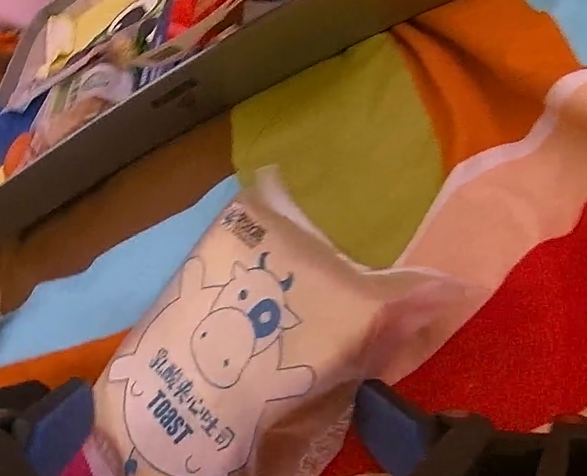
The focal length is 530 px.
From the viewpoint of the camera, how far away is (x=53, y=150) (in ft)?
0.776

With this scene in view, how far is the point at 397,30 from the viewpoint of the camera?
0.686ft

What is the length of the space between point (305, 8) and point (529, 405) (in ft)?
0.538

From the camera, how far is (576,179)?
149 mm

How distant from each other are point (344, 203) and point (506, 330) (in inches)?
2.91

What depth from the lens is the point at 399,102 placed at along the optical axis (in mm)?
193

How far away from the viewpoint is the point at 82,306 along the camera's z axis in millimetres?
220

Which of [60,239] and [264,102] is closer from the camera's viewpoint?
[264,102]

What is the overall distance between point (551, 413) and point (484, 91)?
0.111m

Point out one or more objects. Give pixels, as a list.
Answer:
- toast packet (225, 363)

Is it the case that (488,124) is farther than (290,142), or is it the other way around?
(290,142)

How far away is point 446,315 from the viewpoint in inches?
6.03

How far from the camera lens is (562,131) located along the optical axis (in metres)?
0.152

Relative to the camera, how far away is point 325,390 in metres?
0.140

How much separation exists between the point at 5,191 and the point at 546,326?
261 mm

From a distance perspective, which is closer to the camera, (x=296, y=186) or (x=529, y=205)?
(x=529, y=205)

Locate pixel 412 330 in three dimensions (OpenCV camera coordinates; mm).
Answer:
(35, 27, 151)

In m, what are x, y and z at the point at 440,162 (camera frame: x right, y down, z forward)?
(0.051, -0.026, 0.176)
